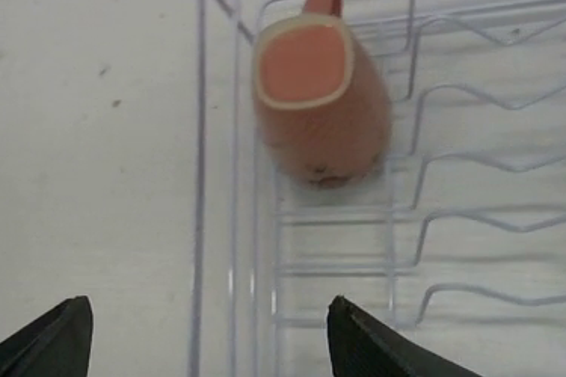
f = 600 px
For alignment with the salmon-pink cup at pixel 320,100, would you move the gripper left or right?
Right.
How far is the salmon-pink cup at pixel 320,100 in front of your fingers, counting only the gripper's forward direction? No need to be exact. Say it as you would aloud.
Four inches.
